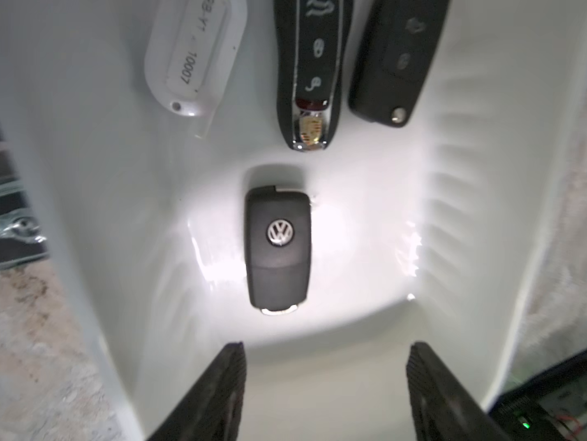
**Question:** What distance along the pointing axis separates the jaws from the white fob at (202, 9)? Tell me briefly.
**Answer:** 2.9 in in the pointing direction.

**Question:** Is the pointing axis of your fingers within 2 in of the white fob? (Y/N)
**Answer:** N

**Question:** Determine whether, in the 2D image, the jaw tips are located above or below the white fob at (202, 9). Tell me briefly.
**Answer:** The jaw tips appear below the white fob at (202, 9) in the 2D image.

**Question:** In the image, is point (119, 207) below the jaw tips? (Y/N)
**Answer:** N.

